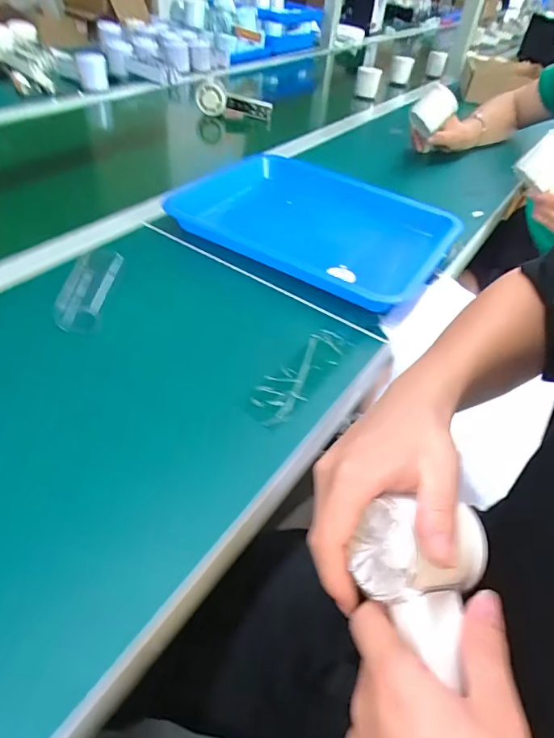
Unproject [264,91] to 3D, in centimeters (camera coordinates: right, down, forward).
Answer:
(-4.2, -93.3, 155.7)

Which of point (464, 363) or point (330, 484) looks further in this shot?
point (464, 363)

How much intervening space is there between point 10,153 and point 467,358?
1025 mm

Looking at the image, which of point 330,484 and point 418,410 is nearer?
point 330,484

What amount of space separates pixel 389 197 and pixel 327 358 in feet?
1.109

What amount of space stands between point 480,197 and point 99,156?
0.867 meters

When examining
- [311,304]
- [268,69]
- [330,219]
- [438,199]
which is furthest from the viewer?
[268,69]

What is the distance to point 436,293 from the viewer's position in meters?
0.583

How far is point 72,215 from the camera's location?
1113 millimetres

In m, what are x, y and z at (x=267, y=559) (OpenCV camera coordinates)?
(-0.009, 0.177, 0.431)

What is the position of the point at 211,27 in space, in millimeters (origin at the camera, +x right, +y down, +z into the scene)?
(-195, -1021, 1387)

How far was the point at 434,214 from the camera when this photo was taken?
0.645 m

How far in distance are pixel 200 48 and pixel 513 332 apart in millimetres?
1272

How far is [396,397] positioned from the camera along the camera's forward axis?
0.313m

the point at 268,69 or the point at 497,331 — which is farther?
the point at 268,69

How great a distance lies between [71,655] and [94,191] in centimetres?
100.3

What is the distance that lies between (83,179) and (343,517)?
110.0cm

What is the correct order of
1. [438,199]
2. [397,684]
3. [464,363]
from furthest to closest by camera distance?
[438,199], [464,363], [397,684]

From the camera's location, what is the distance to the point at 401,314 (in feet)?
1.637

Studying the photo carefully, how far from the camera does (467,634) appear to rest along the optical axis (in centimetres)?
22.6

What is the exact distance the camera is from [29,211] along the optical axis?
1.060 m

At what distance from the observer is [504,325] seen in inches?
13.81

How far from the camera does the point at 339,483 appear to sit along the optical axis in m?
0.255
